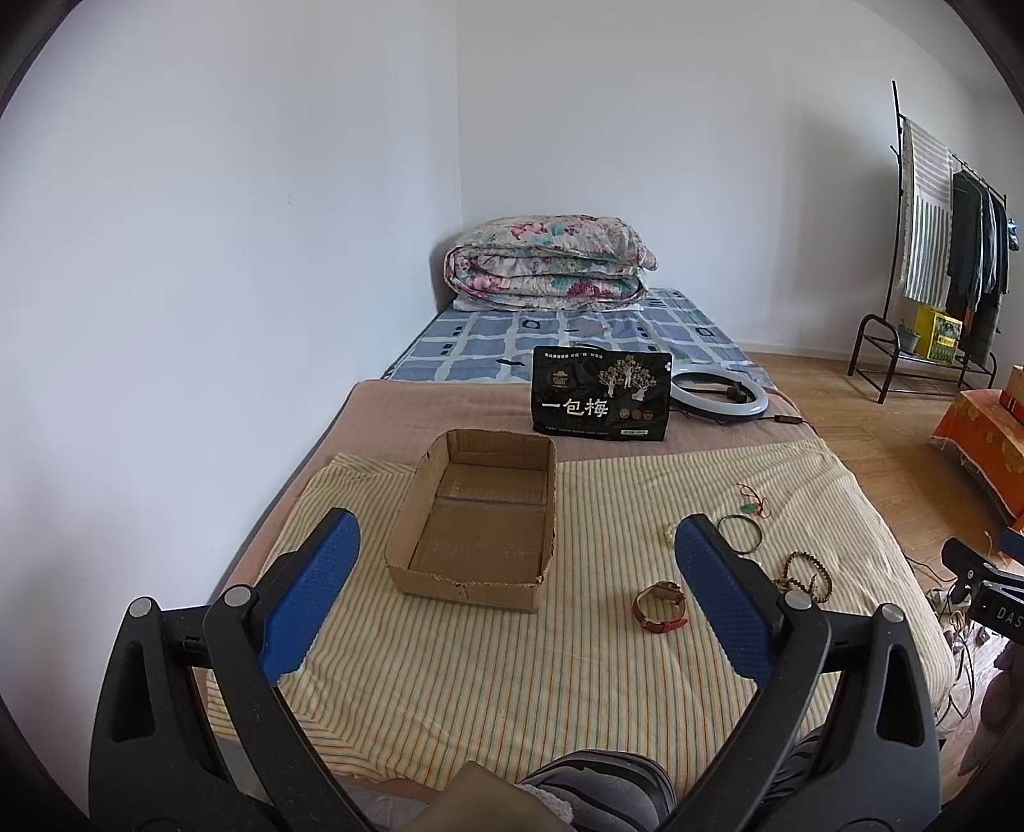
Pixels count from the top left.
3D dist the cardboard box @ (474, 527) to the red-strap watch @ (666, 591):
0.250m
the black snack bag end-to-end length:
0.232m
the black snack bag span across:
0.148m
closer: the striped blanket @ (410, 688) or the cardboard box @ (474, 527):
The striped blanket
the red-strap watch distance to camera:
0.380m
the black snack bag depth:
0.651m
